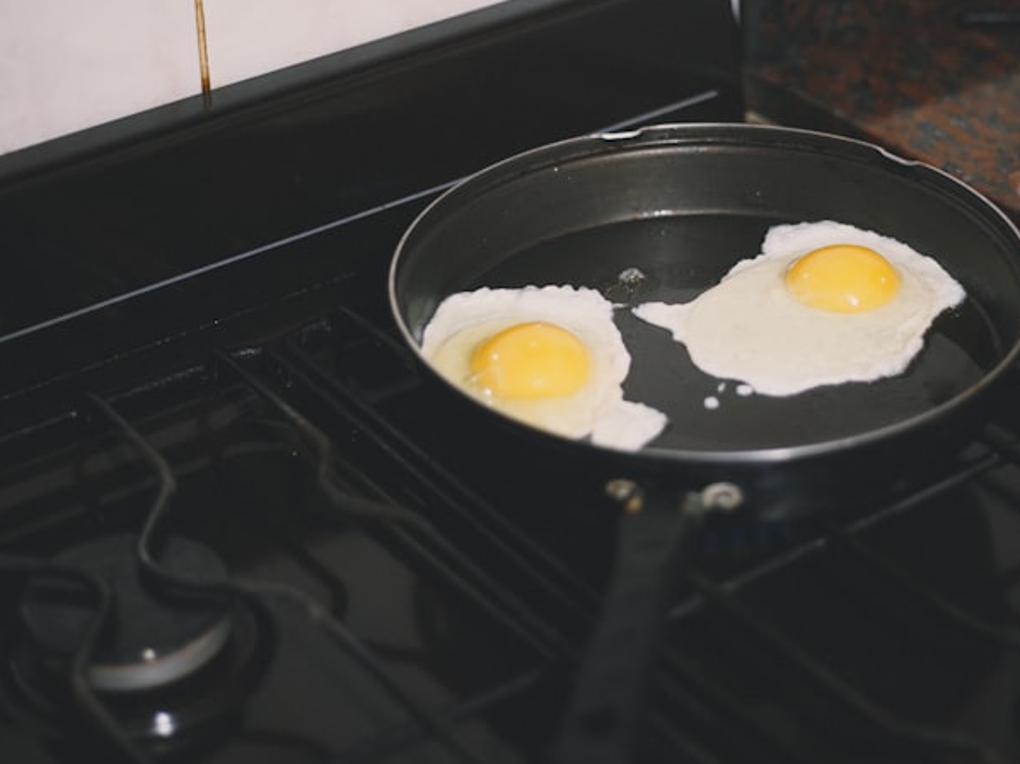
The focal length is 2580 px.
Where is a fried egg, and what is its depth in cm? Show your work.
Location: (814, 309)
Endpoints: (633, 312), (957, 285)
Size in pixels = √((957 − 633)² + (312 − 285)²) = 325 px
Real size ≈ 12.7 cm
Distance = focal length × real size ÷ size in pixels = 2580 × 12.7 ÷ 325 = 100.8 cm
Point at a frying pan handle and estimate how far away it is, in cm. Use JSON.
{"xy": [628, 640], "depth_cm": 80.2}
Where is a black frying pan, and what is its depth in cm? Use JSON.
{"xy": [671, 258], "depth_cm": 104.6}
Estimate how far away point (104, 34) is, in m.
0.972
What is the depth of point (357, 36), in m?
1.044
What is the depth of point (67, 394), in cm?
97.9
